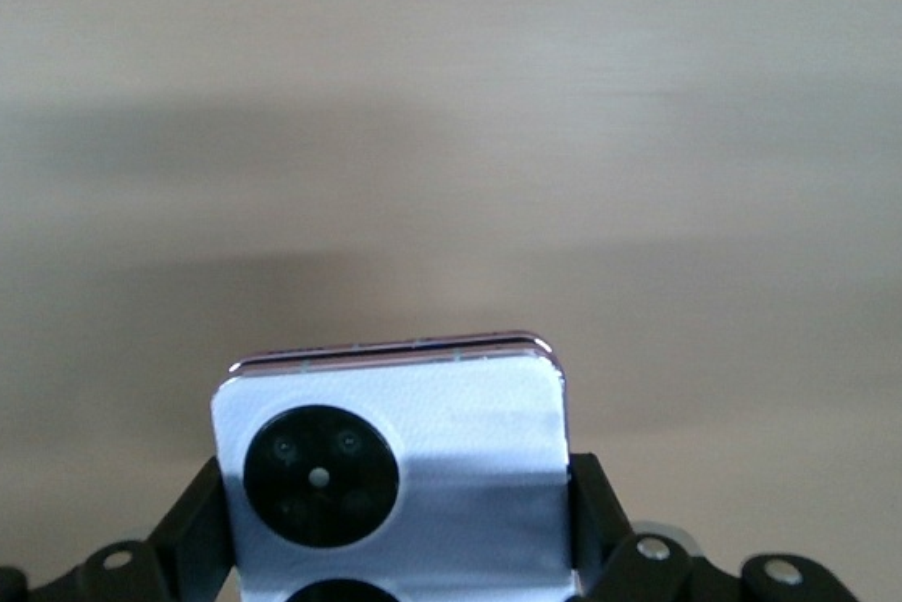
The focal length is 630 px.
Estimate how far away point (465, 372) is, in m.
0.125
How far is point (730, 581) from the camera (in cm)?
10.6
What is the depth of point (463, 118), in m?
0.257
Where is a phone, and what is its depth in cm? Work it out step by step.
Pixel: (394, 470)
Edge pixels: (227, 494), (567, 476)
Size in the image = √((567 − 227)² + (494 − 476)²) = 340 px
True size ≈ 7.1 cm
Distance = focal length × true size ÷ size in the image = 630 × 7.1 ÷ 340 = 13.2 cm
